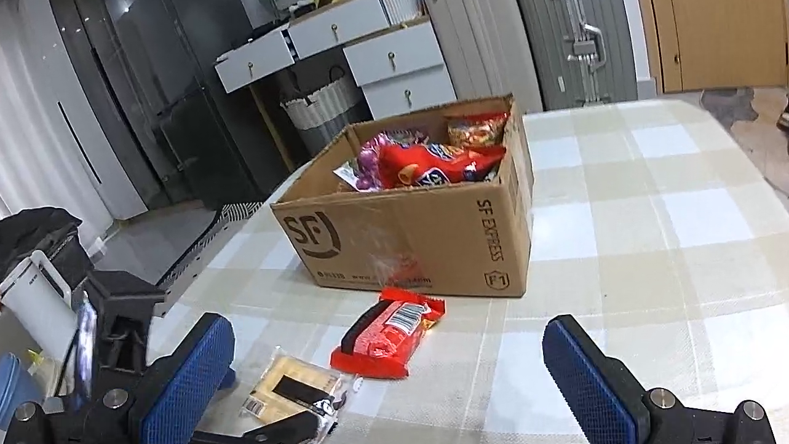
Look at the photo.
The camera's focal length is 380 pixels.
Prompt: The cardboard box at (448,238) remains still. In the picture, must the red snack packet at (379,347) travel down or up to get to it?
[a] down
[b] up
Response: b

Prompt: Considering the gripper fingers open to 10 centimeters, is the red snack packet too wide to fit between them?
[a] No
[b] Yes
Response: a

